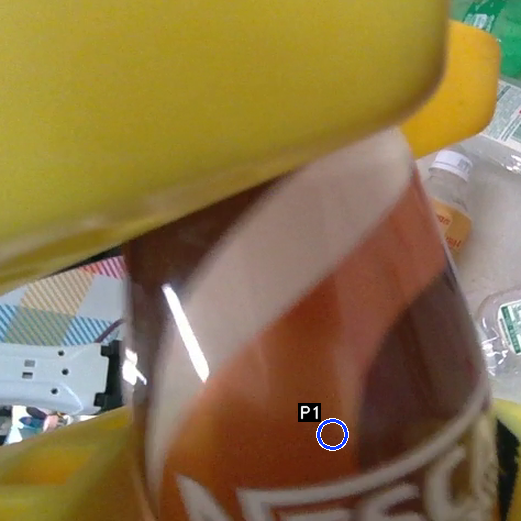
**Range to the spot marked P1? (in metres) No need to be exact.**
~0.05 meters.

